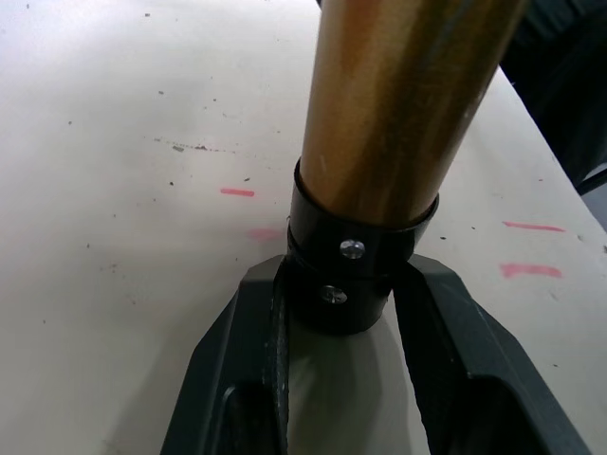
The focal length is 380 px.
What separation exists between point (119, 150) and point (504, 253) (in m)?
0.139

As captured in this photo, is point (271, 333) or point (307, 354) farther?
point (307, 354)

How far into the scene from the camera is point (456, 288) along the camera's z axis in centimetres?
7.2

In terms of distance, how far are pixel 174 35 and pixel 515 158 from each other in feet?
0.581

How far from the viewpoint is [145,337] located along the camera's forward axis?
9.1cm

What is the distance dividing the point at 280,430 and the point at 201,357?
1.8 cm

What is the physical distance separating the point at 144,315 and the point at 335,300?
1.93 inches

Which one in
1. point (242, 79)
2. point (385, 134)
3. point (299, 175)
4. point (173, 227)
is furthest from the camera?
point (242, 79)

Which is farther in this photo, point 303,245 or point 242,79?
point 242,79

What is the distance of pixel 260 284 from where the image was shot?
0.250ft

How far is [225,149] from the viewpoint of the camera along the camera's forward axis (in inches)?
5.55

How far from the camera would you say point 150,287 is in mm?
100

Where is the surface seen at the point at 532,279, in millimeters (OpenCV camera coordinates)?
(75, 16, 121)

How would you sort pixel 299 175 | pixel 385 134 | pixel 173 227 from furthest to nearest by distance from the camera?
1. pixel 173 227
2. pixel 299 175
3. pixel 385 134

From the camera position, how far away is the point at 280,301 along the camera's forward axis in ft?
0.255

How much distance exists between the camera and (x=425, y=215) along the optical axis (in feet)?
0.243

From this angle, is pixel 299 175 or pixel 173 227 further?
pixel 173 227

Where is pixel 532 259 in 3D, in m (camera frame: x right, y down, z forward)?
(0.078, 0.010, 0.127)

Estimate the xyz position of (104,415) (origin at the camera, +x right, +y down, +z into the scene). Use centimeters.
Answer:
(-4.2, 4.0, 8.0)

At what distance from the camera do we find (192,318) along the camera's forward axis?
0.096m

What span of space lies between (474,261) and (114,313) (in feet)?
0.356

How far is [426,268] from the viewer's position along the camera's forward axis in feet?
0.256
